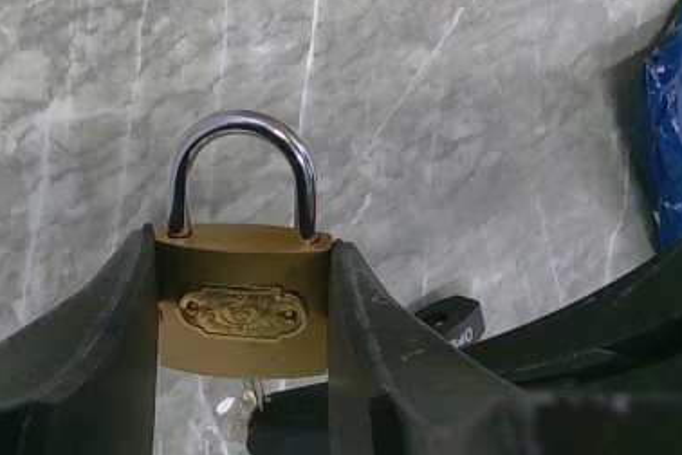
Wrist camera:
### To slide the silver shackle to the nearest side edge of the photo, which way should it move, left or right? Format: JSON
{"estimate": "left"}

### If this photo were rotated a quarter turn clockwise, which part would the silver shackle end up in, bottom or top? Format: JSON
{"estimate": "top"}

